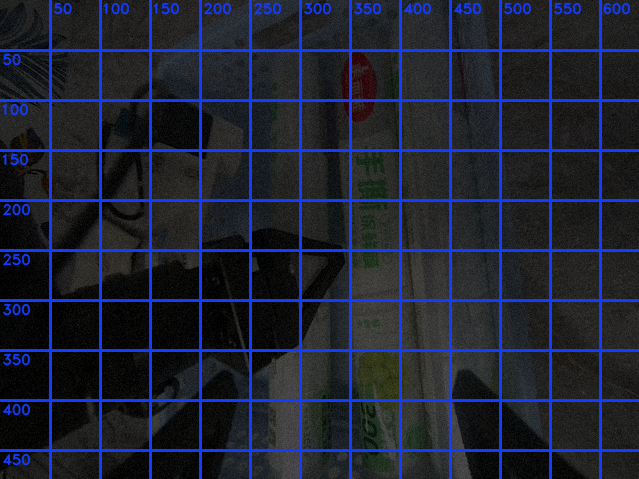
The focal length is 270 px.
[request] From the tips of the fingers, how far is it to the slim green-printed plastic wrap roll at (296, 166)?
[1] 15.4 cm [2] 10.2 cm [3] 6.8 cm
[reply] 1
